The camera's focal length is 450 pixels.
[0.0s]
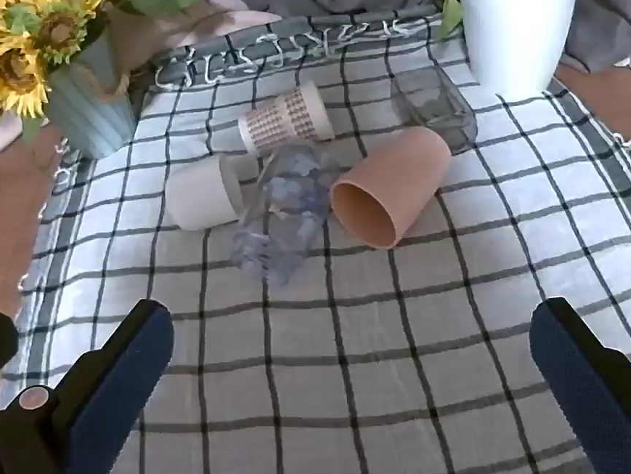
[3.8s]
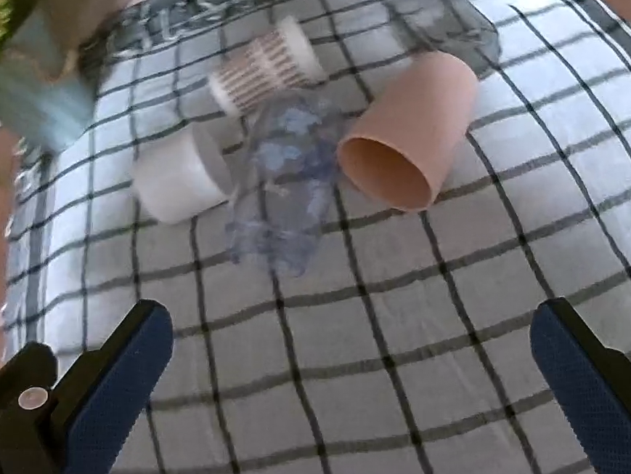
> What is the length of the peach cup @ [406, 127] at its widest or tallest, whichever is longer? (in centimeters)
12.1 cm
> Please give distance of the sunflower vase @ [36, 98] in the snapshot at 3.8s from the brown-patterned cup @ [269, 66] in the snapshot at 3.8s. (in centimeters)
26.5 cm
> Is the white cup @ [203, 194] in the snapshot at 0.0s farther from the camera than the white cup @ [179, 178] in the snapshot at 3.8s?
Yes
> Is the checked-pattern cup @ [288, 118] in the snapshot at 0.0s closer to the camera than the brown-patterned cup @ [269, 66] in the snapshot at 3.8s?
No
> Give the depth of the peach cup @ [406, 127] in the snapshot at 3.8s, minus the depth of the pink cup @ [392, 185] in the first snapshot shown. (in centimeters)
-8.7 cm
